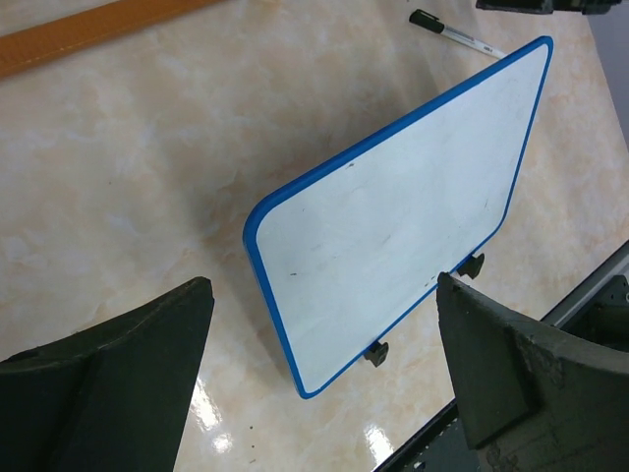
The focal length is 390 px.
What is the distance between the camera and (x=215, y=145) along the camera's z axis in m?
0.323

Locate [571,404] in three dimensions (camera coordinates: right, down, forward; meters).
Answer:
(0.044, 0.029, 0.066)

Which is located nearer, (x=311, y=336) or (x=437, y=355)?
(x=311, y=336)

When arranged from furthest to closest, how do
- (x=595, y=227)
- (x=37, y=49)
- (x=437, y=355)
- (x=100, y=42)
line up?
(x=595, y=227)
(x=437, y=355)
(x=100, y=42)
(x=37, y=49)

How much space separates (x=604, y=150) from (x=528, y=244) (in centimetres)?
25.0

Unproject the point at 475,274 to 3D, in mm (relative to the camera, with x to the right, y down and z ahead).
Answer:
(170, 42, 419)

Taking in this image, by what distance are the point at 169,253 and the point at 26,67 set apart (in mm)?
155

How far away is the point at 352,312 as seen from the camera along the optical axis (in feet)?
0.969

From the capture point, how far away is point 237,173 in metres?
0.330

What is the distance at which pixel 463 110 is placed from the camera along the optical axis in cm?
26.2

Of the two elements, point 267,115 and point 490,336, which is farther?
point 267,115

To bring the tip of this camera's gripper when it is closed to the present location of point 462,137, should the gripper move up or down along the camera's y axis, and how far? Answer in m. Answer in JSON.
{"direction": "up", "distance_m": 0.092}

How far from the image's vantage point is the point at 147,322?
0.321ft

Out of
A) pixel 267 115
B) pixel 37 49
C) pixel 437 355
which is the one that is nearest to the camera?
pixel 37 49

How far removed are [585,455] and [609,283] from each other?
63.7cm

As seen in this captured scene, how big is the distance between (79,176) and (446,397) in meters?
0.411

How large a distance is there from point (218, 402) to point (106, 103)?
0.820ft

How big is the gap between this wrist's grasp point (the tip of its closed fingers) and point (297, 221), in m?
0.061

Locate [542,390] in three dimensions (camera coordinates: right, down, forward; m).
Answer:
(0.044, 0.031, 0.075)

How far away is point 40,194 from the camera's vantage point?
266 millimetres

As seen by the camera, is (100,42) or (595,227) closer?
(100,42)

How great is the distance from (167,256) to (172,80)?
0.143 meters

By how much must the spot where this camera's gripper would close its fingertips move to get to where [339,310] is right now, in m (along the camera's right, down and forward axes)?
(0.014, 0.034, 0.131)

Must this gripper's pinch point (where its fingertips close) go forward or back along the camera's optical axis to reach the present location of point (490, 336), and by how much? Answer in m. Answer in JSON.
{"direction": "back", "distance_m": 0.051}

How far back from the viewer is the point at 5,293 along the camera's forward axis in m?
0.254

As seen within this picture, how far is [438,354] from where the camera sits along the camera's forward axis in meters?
0.419

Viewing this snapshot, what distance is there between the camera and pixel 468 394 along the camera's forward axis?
11.4cm
